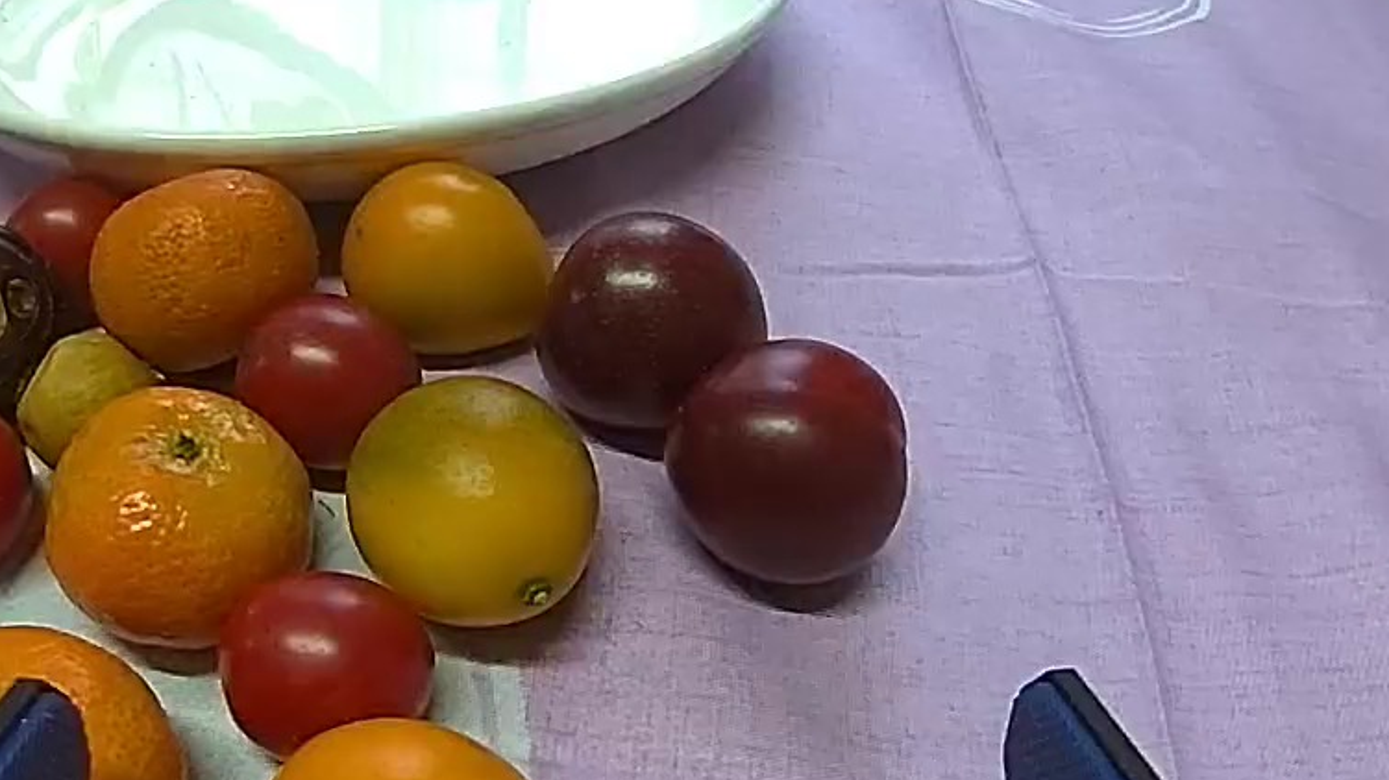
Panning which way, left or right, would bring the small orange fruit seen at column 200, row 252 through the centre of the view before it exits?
left
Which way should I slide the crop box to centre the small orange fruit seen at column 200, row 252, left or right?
left
